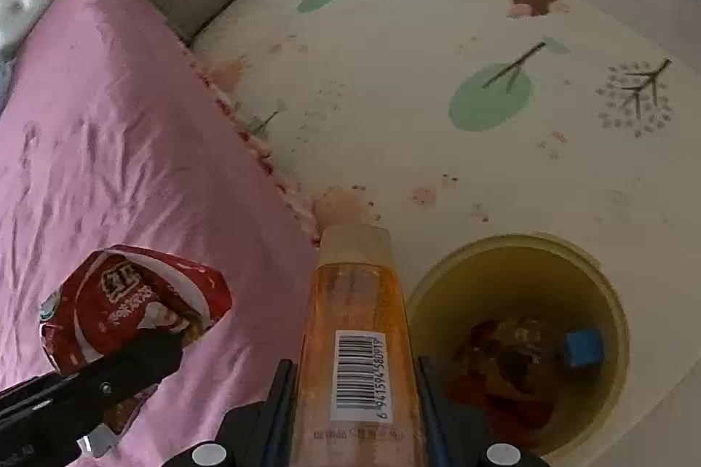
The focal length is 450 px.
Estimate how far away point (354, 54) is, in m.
1.123
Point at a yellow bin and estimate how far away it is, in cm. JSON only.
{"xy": [595, 273], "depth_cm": 47.1}
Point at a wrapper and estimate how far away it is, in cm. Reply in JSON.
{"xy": [137, 302], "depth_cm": 15.9}
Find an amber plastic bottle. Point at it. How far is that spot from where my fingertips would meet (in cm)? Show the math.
Where the fingertips would meet: at (355, 381), depth: about 12.9 cm
Amber plastic bottle: at (356, 352), depth: about 10.8 cm
Ahead = object depth - fingertip depth = 10.8 - 12.9 = -2.1 cm
Right of the fingertips: about 0.0 cm
Down from the fingertips: about -1.4 cm
Total distance = sqrt(ahead^2 + right^2 + down^2) = sqrt((-2.1)^2 + 0.0^2 + (-1.4)^2) = 2.5 cm
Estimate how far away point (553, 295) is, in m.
0.586
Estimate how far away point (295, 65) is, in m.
1.213
